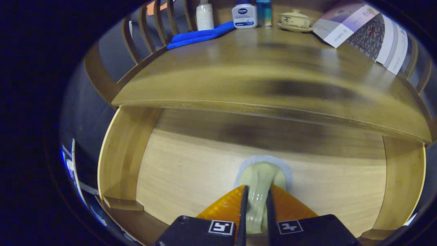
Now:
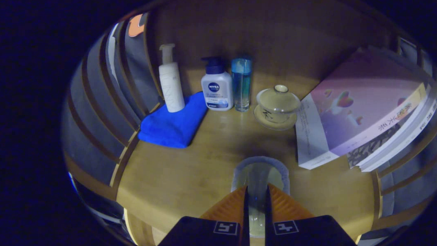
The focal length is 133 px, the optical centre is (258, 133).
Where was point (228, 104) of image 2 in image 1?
[253, 22]
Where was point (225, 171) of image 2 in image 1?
[254, 40]
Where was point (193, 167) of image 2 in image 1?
[221, 43]
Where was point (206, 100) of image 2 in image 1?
[235, 21]
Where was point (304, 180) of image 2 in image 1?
[332, 51]
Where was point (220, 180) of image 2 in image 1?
[250, 43]
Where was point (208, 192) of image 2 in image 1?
[235, 48]
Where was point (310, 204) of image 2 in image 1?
[348, 64]
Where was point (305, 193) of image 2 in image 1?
[339, 57]
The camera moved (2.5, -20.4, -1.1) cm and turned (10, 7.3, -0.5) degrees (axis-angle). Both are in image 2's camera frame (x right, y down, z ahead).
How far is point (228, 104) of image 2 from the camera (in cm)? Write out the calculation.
Match in image 1: (253, 22)
Lens distortion: too large to triangulate
Depth ≈ 26.4 cm
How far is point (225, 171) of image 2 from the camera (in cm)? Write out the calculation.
Match in image 1: (254, 40)
Lens distortion: too large to triangulate
Depth ≈ 19.2 cm
